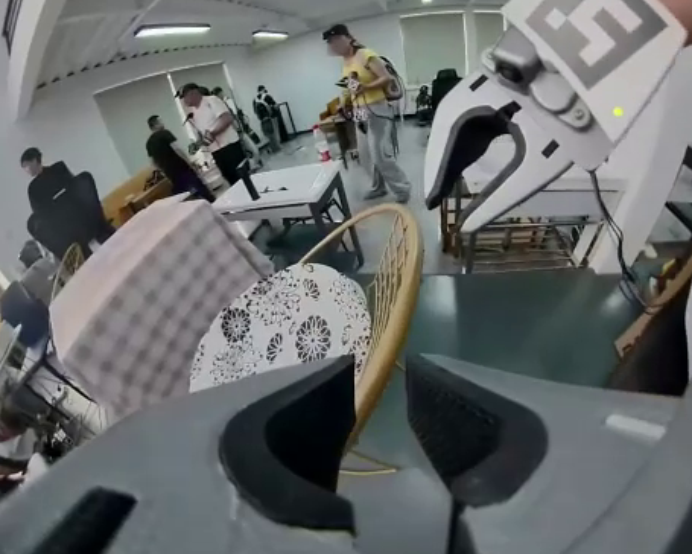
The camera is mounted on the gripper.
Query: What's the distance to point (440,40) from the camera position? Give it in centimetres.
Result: 343.0 centimetres.
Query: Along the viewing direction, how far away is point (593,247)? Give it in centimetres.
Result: 76.9 centimetres.
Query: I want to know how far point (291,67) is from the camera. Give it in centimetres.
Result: 439.0 centimetres.
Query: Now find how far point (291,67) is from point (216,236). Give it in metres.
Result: 6.293 metres.
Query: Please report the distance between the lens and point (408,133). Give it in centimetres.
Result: 383.8 centimetres.
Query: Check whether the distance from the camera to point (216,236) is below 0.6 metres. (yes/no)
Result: No.
